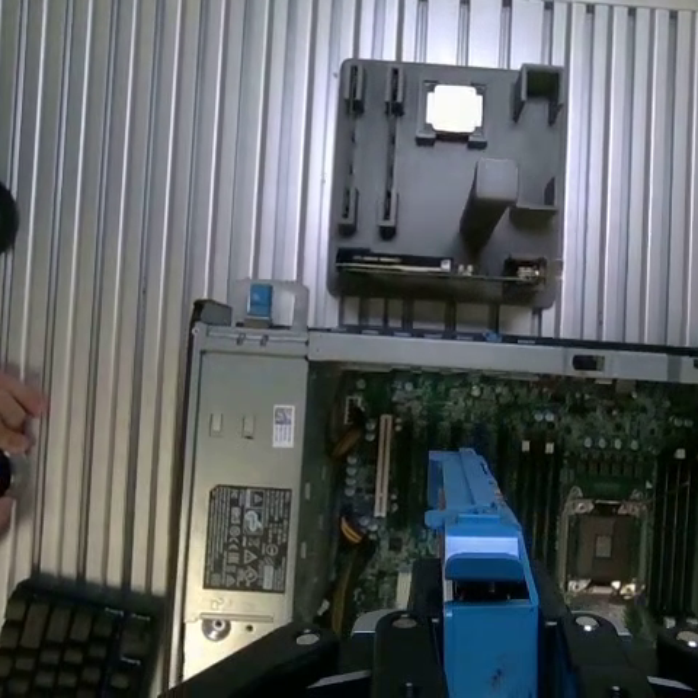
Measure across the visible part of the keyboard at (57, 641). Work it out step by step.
Actual size ≈ 12.5 cm
Opposite edges: (0, 633), (157, 655)
Apparent size = √((157 − 0)² + (655 − 633)²) = 159 px
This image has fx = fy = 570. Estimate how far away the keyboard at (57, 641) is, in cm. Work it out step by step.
Depth = focal length × actual size ÷ apparent size = 570 × 12.5 ÷ 159 = 44.8 cm
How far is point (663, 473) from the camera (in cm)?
50.4
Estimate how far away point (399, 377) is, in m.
0.50
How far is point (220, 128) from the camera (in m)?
0.52
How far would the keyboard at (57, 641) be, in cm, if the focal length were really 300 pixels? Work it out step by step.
Depth = focal length × actual size ÷ apparent size = 300 × 12.5 ÷ 159 = 23.6 cm
